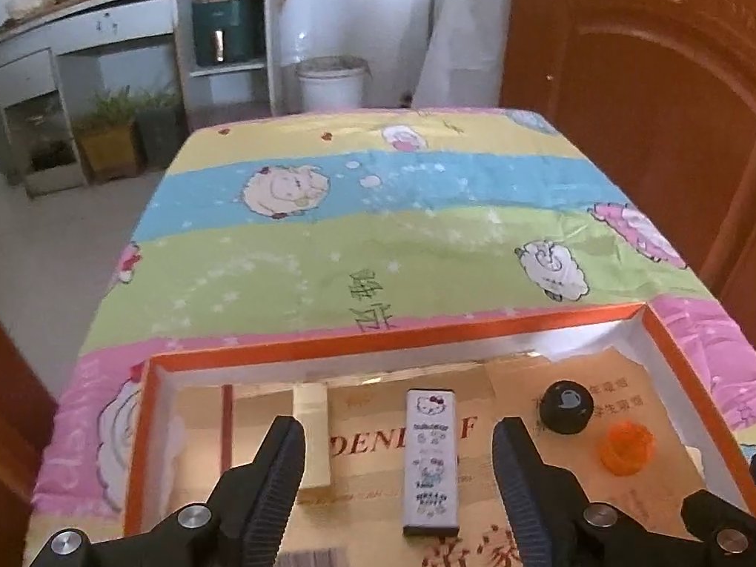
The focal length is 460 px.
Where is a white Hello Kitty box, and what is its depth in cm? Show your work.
Location: (431, 459)
Endpoints: (404, 463), (457, 463)
Size in the image = 457 - 404 = 53 px
Actual size ≈ 2.5 cm
Distance = focal length · actual size / size in the image = 460 · 2.5 / 53 = 21.7 cm
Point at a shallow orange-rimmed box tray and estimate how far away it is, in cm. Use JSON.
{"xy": [396, 345], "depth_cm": 24.4}
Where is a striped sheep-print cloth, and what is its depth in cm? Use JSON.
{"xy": [379, 230], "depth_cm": 36.3}
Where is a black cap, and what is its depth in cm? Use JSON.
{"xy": [566, 405], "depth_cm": 23.0}
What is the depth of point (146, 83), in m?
1.486
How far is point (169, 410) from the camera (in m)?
0.223
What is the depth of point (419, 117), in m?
0.558
